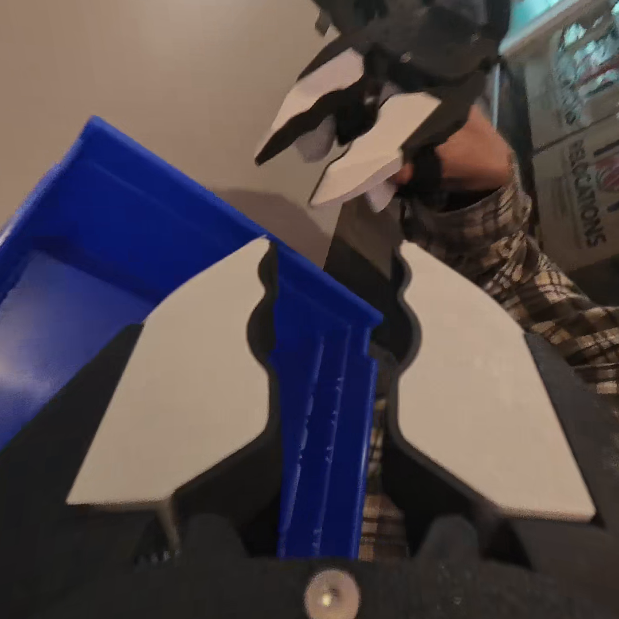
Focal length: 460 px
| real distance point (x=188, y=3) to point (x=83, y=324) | 33.2 cm |
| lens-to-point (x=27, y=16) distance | 32.2 cm |
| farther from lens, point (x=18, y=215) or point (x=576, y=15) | point (x=576, y=15) |
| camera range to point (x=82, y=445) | 7.3 cm |
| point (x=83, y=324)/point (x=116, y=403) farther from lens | point (x=83, y=324) |
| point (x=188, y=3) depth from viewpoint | 43.0 cm |
